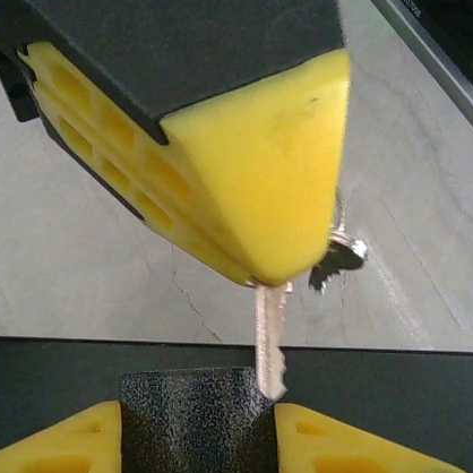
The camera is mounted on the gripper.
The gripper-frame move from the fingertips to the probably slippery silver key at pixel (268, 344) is 12 mm right, 23 mm up and 1 mm back.
